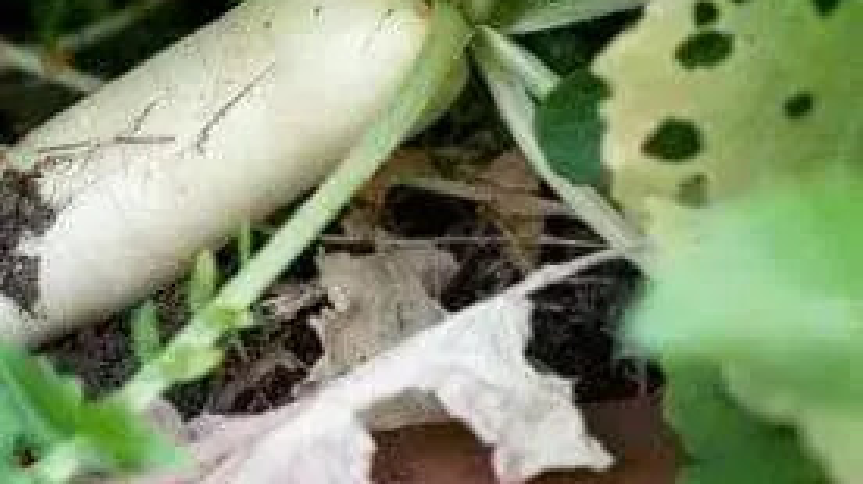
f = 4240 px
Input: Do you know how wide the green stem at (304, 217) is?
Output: 0.01 m
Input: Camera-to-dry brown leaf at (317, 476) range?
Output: 1.30 m
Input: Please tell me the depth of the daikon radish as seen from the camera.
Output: 1.47 m
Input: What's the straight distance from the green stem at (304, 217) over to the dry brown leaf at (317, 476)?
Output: 0.12 m
